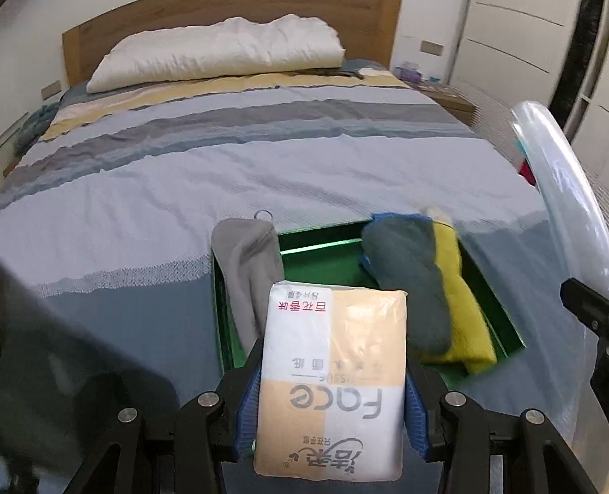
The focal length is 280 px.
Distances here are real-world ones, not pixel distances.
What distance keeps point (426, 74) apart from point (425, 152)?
4.518ft

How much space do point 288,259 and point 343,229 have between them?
75 mm

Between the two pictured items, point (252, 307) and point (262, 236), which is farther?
point (262, 236)

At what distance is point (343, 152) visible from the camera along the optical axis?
0.517m

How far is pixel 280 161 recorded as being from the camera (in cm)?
48.6

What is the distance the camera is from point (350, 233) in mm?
345

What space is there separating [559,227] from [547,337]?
0.835 ft

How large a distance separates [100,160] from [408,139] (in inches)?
28.36

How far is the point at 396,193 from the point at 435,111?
0.563 m

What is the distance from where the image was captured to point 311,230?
12.98 inches

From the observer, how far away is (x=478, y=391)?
0.715 feet

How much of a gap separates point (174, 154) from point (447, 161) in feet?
1.832

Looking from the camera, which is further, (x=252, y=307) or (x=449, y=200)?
(x=449, y=200)

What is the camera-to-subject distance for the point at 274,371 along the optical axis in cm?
8.6

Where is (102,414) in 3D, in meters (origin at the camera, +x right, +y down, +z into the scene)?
(-0.203, 0.154, 0.189)

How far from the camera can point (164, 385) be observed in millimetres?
221

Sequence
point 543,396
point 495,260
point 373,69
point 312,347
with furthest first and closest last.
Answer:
point 373,69, point 495,260, point 543,396, point 312,347

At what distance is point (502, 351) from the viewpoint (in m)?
0.248

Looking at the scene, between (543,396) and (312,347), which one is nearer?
(312,347)

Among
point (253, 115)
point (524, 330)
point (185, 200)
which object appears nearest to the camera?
point (524, 330)

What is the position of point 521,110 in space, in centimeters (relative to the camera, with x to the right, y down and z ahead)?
(12.7, -8.8, 12.0)

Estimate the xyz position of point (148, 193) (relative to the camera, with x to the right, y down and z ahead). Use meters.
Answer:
(-0.257, -0.092, 0.414)

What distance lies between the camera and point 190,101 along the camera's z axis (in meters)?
0.774
